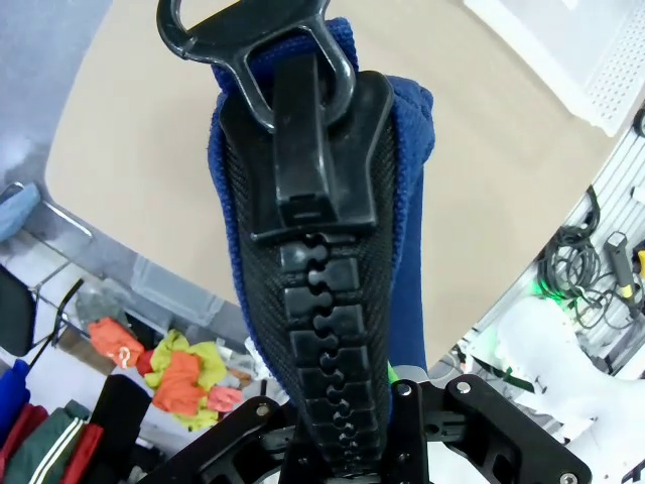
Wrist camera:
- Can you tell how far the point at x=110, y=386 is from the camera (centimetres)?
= 124.6
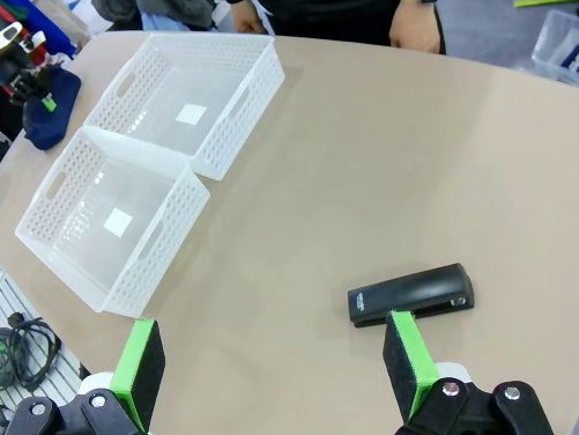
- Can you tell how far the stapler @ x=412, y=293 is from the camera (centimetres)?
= 36.0
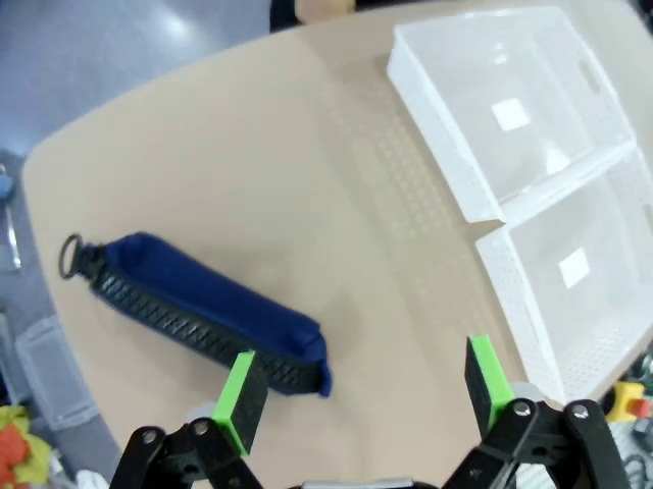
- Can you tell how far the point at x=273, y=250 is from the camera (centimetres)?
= 34.9
